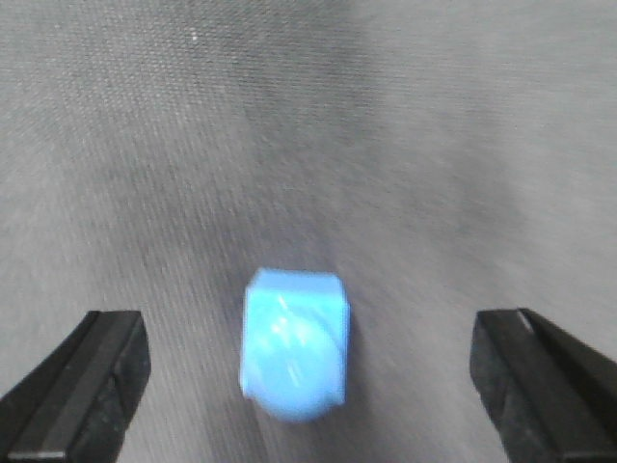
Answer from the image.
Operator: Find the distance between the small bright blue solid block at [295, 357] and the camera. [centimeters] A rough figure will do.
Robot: 15 centimeters
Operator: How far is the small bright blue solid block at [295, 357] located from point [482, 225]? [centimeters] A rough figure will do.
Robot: 10 centimeters
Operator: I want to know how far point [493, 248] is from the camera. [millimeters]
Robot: 194 millimeters
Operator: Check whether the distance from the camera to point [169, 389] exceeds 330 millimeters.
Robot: no
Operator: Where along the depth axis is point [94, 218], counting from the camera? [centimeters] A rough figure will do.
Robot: 19 centimeters
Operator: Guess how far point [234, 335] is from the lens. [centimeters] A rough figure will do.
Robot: 19 centimeters
